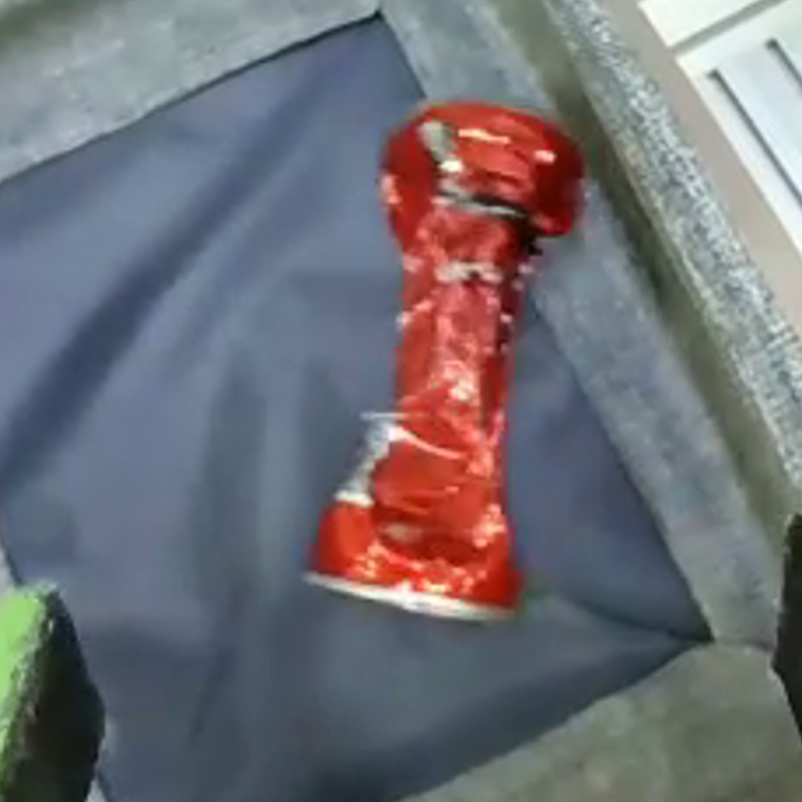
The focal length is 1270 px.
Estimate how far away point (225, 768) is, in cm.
31.1
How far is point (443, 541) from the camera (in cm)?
28.0
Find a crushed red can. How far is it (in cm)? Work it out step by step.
Position in the image: (481, 180)
Edges: (411, 606), (500, 106)
Size in pixels = √((500 − 411)² + (606 − 106)²) = 508 px
Actual size ≈ 12.7 cm
Distance = focal length × actual size ÷ size in pixels = 1270 × 12.7 ÷ 508 = 31.8 cm
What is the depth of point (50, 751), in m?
0.12
